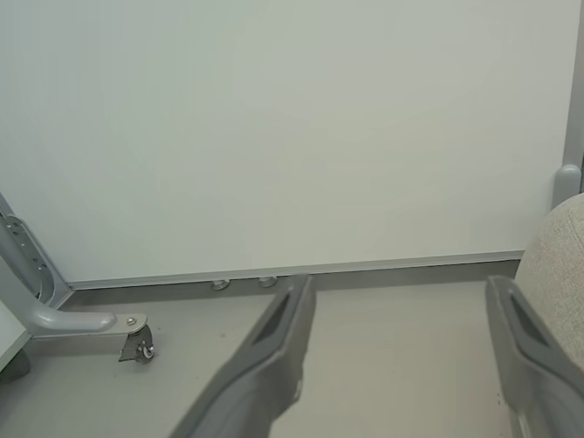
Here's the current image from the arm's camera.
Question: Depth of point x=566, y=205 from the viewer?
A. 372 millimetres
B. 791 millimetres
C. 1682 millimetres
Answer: A.

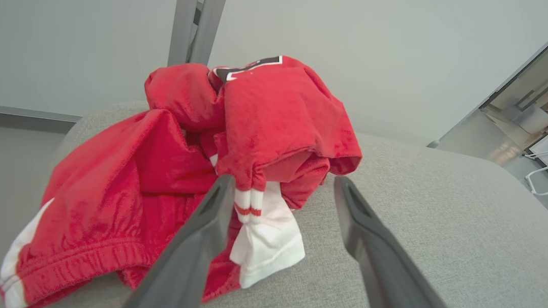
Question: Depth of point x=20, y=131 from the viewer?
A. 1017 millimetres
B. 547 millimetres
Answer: B.

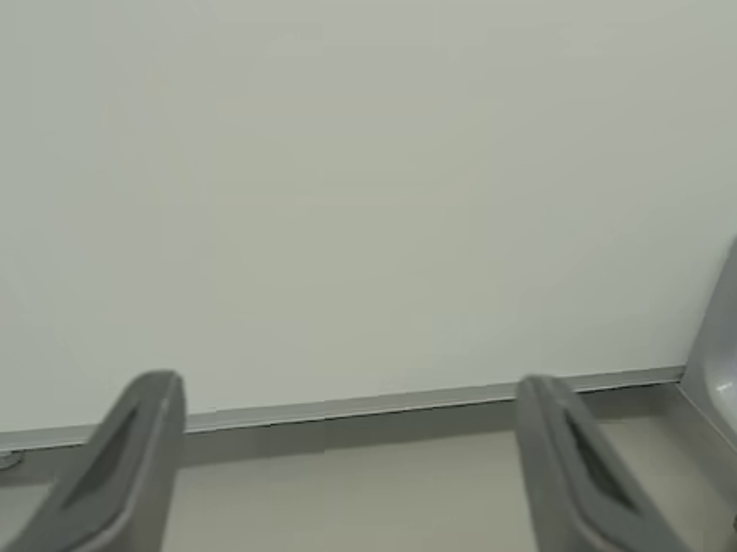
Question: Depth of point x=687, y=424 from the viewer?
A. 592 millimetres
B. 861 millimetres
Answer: B.

